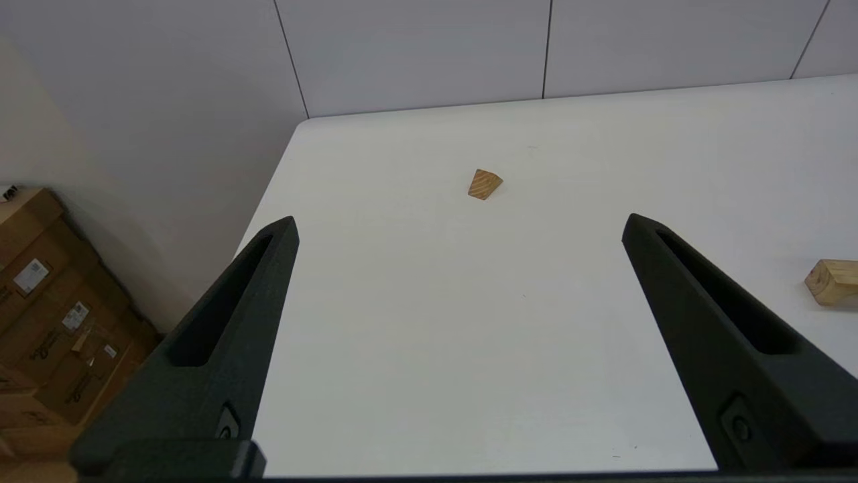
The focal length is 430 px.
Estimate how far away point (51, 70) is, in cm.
67.2
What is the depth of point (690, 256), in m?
0.10
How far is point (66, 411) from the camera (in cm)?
94.6
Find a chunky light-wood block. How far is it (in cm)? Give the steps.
Pixel: (832, 277)
Edges: (831, 259), (831, 304)
Size in pixels = 304 - 259 = 45 px
Real size ≈ 3.9 cm
Distance from the camera = focal length · real size / size in pixels = 430 · 3.9 / 45 = 37.3 cm
